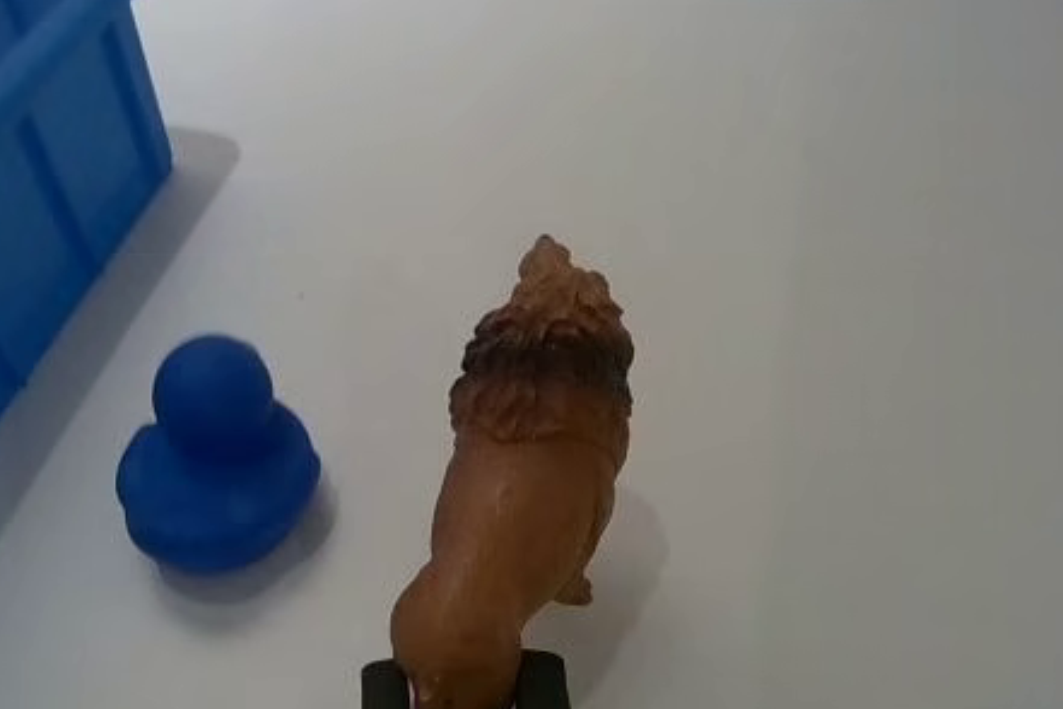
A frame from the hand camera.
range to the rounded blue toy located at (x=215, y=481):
8.3 inches
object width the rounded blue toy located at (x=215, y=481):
1.6 inches
